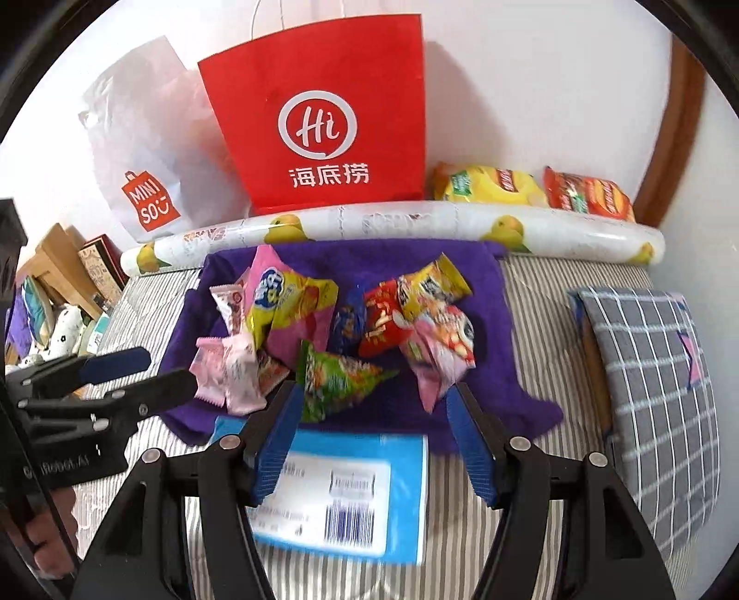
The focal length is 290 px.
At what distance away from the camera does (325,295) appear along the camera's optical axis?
0.932ft

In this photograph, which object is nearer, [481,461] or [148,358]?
[481,461]

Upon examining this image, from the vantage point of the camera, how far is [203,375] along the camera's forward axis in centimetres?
23.7

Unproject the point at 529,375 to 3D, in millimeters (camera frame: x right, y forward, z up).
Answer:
(150, 245, -59)

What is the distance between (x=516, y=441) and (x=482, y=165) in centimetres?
39.3

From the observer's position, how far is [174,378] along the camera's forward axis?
0.113 meters

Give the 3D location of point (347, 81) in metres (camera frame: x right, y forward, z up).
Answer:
(-0.026, 0.200, 0.219)

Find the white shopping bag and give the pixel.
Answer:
(139,153)

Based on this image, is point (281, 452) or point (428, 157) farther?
point (428, 157)

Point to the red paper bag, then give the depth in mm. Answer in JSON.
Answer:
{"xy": [324, 116], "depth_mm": 232}

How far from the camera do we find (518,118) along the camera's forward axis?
1.008 feet

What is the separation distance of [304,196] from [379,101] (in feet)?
0.497

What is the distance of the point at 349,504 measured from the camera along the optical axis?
14.6 centimetres

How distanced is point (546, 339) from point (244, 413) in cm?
30.4

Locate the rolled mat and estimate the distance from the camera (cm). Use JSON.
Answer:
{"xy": [393, 226], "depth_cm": 29.2}

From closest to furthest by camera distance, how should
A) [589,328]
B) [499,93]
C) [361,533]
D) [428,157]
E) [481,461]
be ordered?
[481,461] → [361,533] → [589,328] → [499,93] → [428,157]

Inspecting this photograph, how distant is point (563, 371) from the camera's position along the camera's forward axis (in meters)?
0.240

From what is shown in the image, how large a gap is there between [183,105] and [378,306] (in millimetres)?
342

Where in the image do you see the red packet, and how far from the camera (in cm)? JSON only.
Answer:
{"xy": [384, 323], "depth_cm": 24.8}

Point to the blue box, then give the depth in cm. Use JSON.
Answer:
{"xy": [351, 494], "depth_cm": 14.9}

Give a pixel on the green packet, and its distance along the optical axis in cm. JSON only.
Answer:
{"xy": [337, 379], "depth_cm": 19.6}

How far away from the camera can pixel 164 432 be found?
23.0cm

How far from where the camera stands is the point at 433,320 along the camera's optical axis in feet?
0.730
